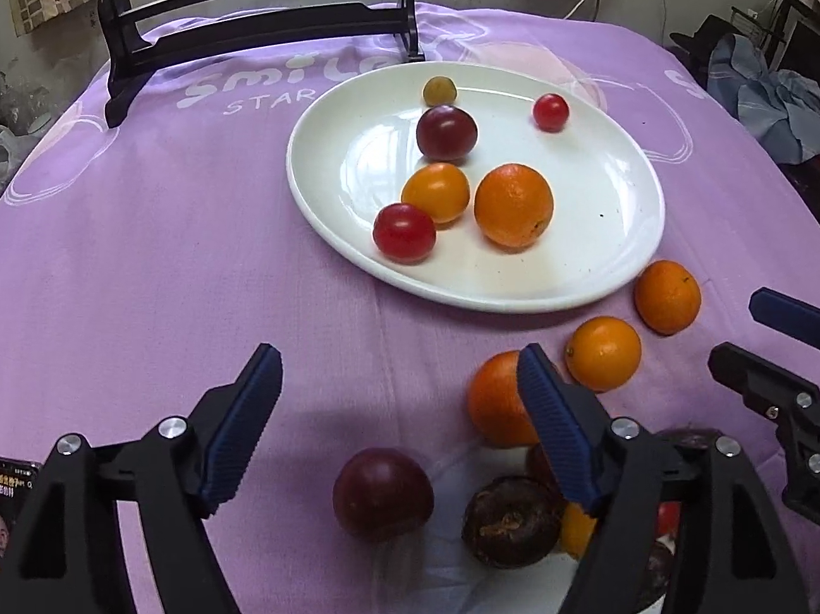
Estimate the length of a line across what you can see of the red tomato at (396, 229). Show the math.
Physical span ≈ 3.2 cm
Edge pixels: (375, 221), (434, 245)
Span in the image = √((434 - 375)² + (245 - 221)²) = 64 px
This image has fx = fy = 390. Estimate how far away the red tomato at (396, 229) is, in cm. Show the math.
Depth = focal length · physical span / span in the image = 390 · 3.2 / 64 = 19.5 cm
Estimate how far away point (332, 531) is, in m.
0.13
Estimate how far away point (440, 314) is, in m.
0.20
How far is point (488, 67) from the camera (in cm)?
32.0
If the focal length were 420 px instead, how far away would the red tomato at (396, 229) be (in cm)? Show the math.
Depth = focal length · physical span / span in the image = 420 · 3.2 / 64 = 21.0 cm
